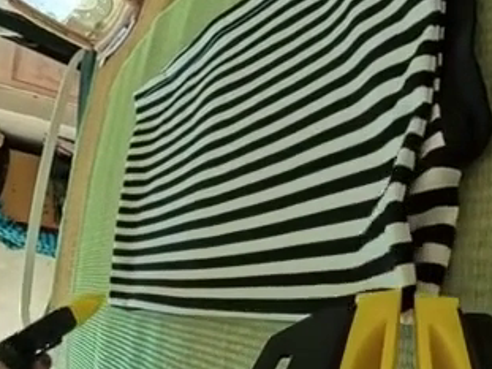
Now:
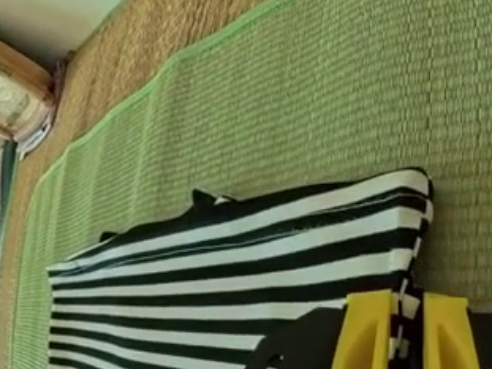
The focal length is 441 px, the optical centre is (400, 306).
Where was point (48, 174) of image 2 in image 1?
[133, 54]
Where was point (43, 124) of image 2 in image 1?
[126, 23]
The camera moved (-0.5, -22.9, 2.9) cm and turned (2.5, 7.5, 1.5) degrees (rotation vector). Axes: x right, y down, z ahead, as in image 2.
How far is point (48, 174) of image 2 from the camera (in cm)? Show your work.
In image 1: (133, 54)
Lens distortion: too large to triangulate
Estimated depth ≈ 64.2 cm
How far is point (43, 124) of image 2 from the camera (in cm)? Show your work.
In image 1: (126, 23)
Lens distortion: too large to triangulate
Estimated depth ≈ 71.0 cm
